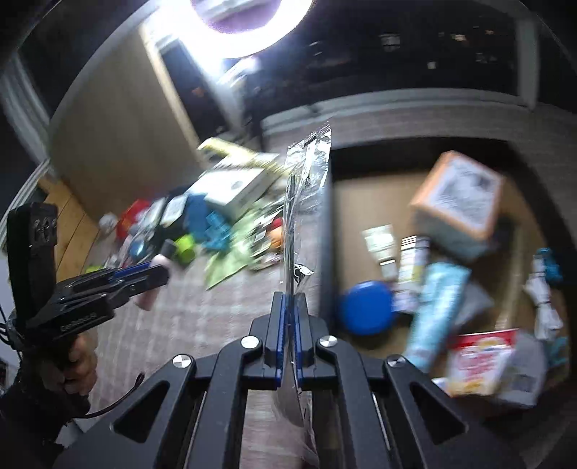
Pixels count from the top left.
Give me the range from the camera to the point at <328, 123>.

It's roughly 42.4 centimetres from the lens.

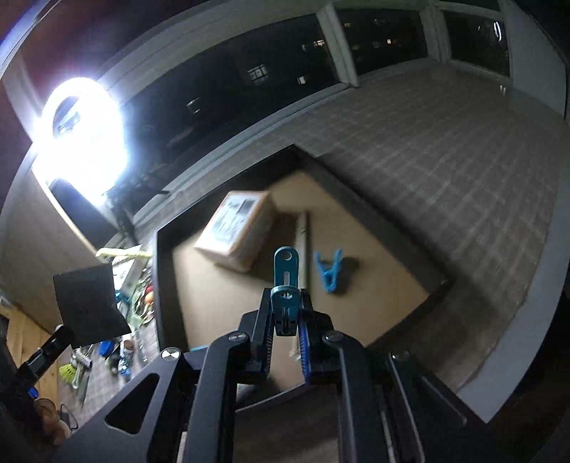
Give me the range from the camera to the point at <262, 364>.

It's roughly 6.8 centimetres from the lens.

